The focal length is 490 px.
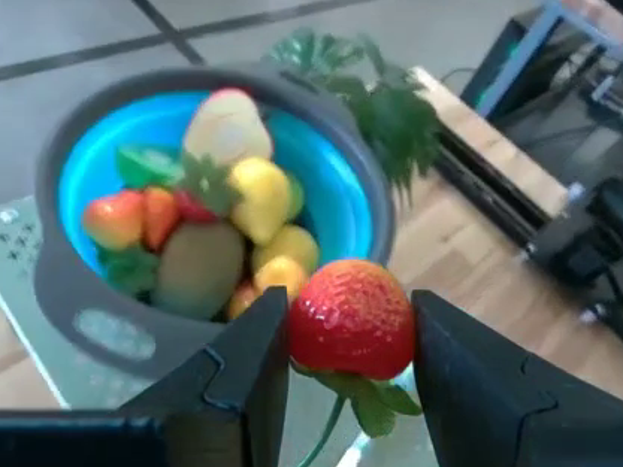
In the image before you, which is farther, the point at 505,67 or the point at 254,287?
the point at 505,67

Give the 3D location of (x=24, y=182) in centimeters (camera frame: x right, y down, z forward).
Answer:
(-89.1, -15.8, 147.5)

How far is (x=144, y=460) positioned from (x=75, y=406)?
257mm

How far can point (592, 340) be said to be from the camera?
1.947 feet

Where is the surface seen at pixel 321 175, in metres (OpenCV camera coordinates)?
(0.007, -0.040, 0.337)

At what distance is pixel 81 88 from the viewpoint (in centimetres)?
178.5

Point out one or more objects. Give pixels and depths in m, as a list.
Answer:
- red strawberry [351,320]: 0.093 m

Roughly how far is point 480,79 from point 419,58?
53.5cm

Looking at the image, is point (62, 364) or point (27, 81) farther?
point (27, 81)

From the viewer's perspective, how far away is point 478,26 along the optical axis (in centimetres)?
309.1

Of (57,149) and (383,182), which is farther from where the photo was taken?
(383,182)

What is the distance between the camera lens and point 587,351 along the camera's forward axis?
581 mm

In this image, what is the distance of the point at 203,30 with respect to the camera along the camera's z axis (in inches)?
87.62

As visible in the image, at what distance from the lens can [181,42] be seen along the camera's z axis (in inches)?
83.52

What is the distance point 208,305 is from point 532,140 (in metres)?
2.209

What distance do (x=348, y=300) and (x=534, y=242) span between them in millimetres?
611

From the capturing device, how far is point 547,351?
564mm

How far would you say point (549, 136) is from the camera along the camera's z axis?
2.221m
